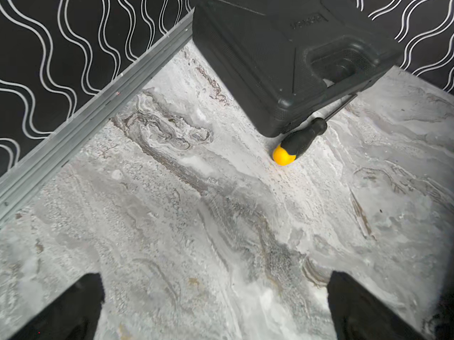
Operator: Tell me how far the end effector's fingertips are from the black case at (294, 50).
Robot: 10.3in
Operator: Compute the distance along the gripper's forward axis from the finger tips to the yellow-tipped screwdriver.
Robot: 7.2in
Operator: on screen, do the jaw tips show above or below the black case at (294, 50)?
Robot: below
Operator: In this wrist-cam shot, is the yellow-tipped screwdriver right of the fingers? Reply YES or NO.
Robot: YES
